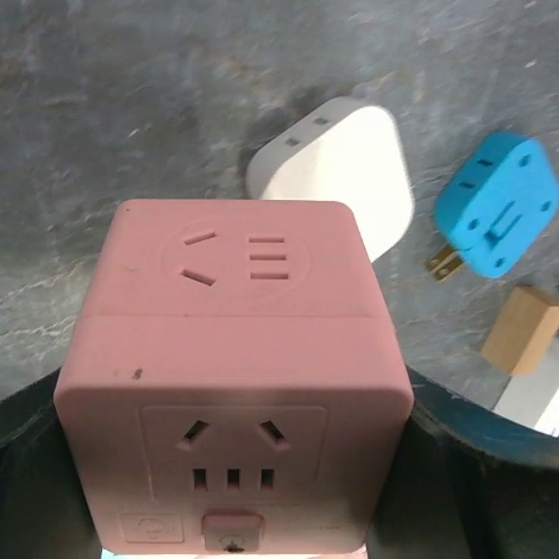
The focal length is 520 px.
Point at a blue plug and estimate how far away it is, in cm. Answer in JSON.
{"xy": [497, 201], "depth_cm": 23.3}
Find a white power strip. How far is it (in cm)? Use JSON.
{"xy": [332, 159], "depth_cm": 17.6}
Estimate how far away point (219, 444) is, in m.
0.09
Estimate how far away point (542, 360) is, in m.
0.35
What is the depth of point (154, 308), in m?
0.09
